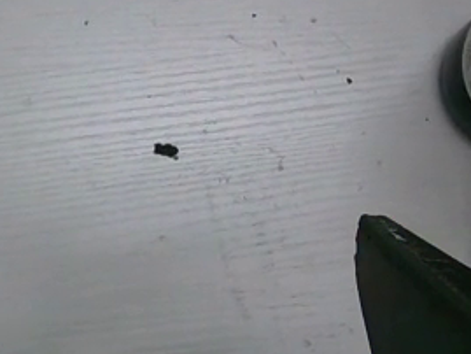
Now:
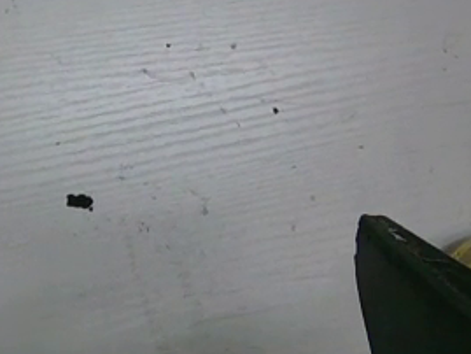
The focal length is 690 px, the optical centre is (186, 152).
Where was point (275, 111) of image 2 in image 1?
[349, 81]
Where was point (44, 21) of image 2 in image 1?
out of view
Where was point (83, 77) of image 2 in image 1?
[174, 39]
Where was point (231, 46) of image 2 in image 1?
[312, 20]
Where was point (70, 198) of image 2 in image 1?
[157, 147]
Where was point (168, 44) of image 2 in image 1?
[254, 14]
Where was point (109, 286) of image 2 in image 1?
[188, 230]
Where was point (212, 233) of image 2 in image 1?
[286, 189]
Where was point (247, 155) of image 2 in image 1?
[321, 119]
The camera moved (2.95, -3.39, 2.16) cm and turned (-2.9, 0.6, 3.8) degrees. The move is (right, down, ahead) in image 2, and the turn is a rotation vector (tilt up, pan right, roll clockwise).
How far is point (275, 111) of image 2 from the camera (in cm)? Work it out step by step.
In image 1: (349, 81)
Lens distortion: small
Corrected for the turn = (349, 81) rotated by (2.9, -0.6, -3.8) degrees = (336, 35)
Disparity in y = 35 - 111 = -76 px
Pixels from centre = 35 - 152 = -117 px
Depth = (focal length × move down - pixels from centre × move ahead) / disparity = (690 × (-3.39) - (-117) × 2.16) / (-76) = (-2339.1 - (-252.72)) / (-76) = -2086.38 / (-76) = 27.5 cm
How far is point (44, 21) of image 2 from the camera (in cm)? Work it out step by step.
In image 1: out of view, so can't triangulate
Depth by eye ≈ 27.7 cm
